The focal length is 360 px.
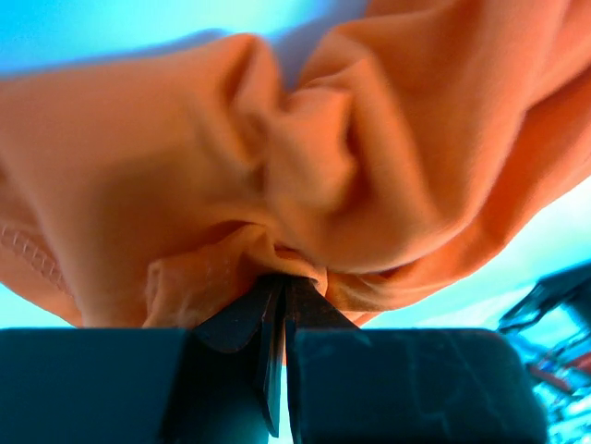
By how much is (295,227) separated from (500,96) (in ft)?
0.256

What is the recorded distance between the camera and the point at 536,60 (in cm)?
11.1

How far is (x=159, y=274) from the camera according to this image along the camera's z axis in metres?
0.122

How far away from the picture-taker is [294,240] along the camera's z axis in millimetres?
130

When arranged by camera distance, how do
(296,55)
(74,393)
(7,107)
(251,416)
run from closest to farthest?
(74,393) → (251,416) → (7,107) → (296,55)

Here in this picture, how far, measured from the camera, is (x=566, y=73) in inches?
5.07

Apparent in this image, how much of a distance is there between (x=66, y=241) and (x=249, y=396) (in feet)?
0.279

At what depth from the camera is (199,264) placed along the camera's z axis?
123mm

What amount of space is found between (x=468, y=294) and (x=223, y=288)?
0.230 metres

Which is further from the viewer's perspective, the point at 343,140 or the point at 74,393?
the point at 343,140

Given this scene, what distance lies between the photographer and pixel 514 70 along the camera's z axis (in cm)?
11.0

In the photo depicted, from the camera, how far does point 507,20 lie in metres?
0.103

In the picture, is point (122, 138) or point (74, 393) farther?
point (122, 138)

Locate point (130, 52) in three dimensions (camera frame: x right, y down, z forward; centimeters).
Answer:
(-4.8, -5.0, 10.3)

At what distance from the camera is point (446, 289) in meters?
0.263

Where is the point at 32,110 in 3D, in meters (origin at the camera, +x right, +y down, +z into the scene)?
(-0.070, -0.031, 0.095)

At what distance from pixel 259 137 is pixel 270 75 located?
0.019m

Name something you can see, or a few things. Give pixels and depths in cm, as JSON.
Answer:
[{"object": "shirt", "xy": [369, 139], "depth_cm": 11.6}]
